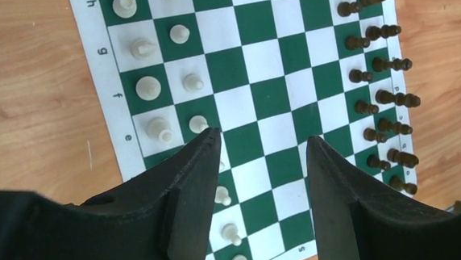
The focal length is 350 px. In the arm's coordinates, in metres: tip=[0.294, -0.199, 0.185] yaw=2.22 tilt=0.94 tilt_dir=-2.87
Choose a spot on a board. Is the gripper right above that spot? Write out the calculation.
Board: pixel (263, 61)
Going straight down, the gripper lands at: (173, 112)
Error right in the picture ~ 0.084 m
Error up in the picture ~ 0.048 m
Picture right, in the arm's axes = (cos(yaw), sin(yaw)) = (cos(2.22), sin(2.22)) = (-0.605, 0.797)
Picture up, in the arm's axes = (-sin(yaw), cos(yaw)) = (-0.797, -0.605)
Move = error right * picture right + error up * picture up = 0.084 * (-0.605, 0.797) + 0.048 * (-0.797, -0.605) = (-0.089, 0.038) m
Goal = tip + move = (0.294, -0.199) + (-0.089, 0.038) = (0.205, -0.161) m
Distance to move = sqrt((-0.089)**2 + 0.038**2) = 0.097 m
Lined up (within 0.02 m)? 0.097 >= 0.02, so no
